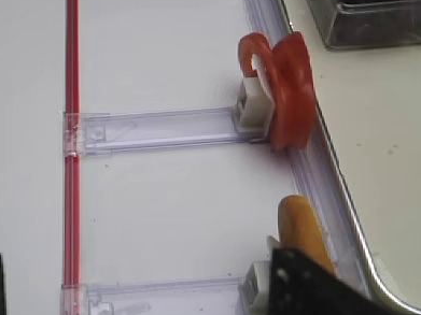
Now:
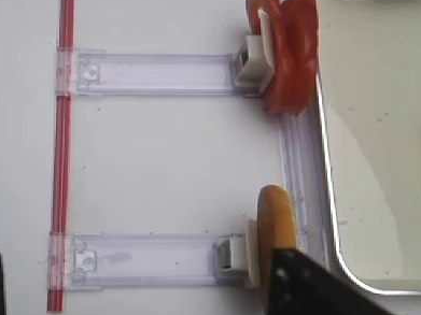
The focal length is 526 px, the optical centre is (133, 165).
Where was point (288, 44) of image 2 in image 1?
[283, 77]
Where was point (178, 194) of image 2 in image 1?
[194, 238]
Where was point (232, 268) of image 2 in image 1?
[260, 294]
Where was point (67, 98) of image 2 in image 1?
[75, 158]
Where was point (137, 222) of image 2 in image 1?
[153, 269]
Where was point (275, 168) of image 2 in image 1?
hidden
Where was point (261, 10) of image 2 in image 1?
[253, 54]
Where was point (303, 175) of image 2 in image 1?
[322, 210]
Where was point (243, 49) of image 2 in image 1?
[242, 95]
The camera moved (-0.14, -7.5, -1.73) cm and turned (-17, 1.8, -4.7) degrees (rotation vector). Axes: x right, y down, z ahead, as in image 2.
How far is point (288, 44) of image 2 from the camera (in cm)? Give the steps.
Same point in image 1: (283, 77)
Lens distortion: small
Without the rotation = (283, 77) rotated by (17, -1.8, 4.7) degrees = (293, -82)
Parallax in y = -82 - 44 = -126 px
Pixels from centre = -82 - 165 = -247 px
Depth = (focal length * move down - pixels from centre * move ahead) / parallax = (526 * (-7.5) - (-247) * (-1.73)) / (-126) = (-3945 - 427.31) / (-126) = -4372.31 / (-126) = 34.7 cm
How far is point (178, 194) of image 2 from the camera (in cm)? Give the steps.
Same point in image 1: (194, 238)
Lens distortion: small
Without the rotation = (194, 238) rotated by (17, -1.8, 4.7) degrees = (178, 85)
Parallax in y = 85 - 194 = -109 px
Pixels from centre = 85 - 165 = -80 px
Depth = (focal length * move down - pixels from centre * move ahead) / parallax = (526 * (-7.5) - (-80) * (-1.73)) / (-109) = (-3945 - 138.4) / (-109) = -4083.4 / (-109) = 37.5 cm
